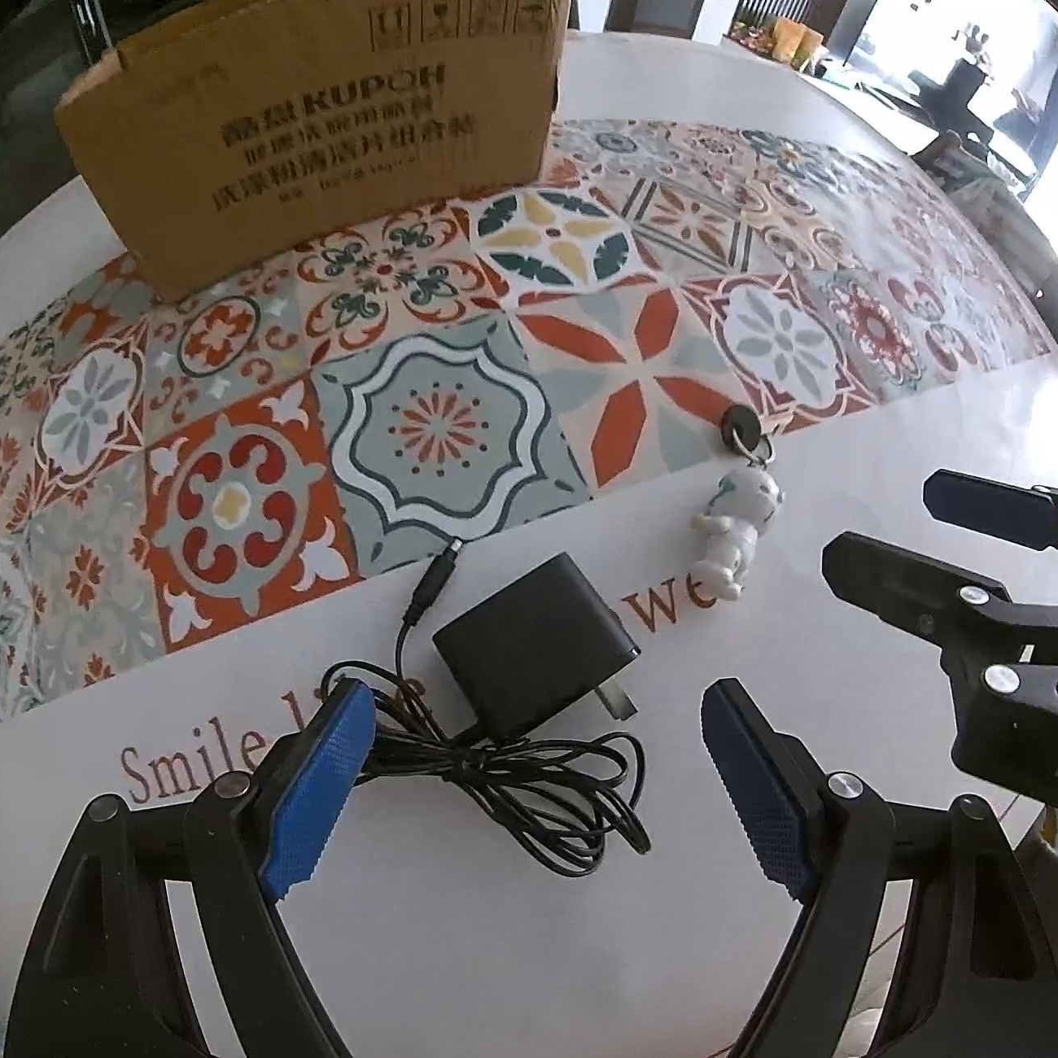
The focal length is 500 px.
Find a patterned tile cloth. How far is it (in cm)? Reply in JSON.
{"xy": [161, 475], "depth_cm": 17.6}
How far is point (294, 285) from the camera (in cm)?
20.6
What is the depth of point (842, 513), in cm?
20.1
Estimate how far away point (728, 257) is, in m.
0.237
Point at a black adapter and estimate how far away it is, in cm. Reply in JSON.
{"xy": [545, 640], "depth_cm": 14.9}
